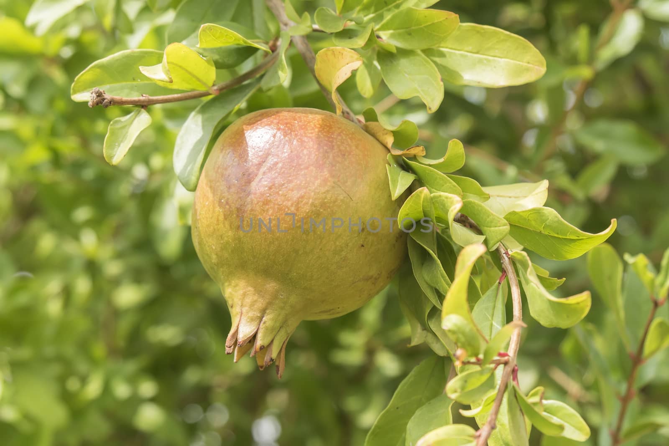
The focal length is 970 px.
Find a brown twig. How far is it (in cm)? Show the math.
Location: (185, 95)
Endpoints: (90, 106), (276, 61)
Apparent size = √((276 − 90)² + (106 − 61)²) = 191 px
True size ≈ 7.0 cm
Depth = focal length × true size / apparent size = 970 × 7.0 / 191 = 35.5 cm
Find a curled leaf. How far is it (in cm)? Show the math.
Location: (547, 301)
Endpoints: (511, 257), (577, 322)
Apparent size = √((577 − 511)² + (322 − 257)²) = 93 px
True size ≈ 3.0 cm
Depth = focal length × true size / apparent size = 970 × 3.0 / 93 = 31.3 cm
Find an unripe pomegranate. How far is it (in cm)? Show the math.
Location: (290, 225)
Endpoints: (266, 365), (314, 110)
Apparent size = √((314 − 266)² + (365 − 110)²) = 259 px
True size ≈ 9.2 cm
Depth = focal length × true size / apparent size = 970 × 9.2 / 259 = 34.5 cm
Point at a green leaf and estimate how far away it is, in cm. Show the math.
Location: (486, 58)
Endpoints: (425, 51), (545, 63)
Apparent size = √((545 − 425)² + (63 − 51)²) = 121 px
True size ≈ 4.8 cm
Depth = focal length × true size / apparent size = 970 × 4.8 / 121 = 38.5 cm
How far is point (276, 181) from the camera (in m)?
0.337
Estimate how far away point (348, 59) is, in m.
0.348
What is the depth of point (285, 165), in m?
0.340
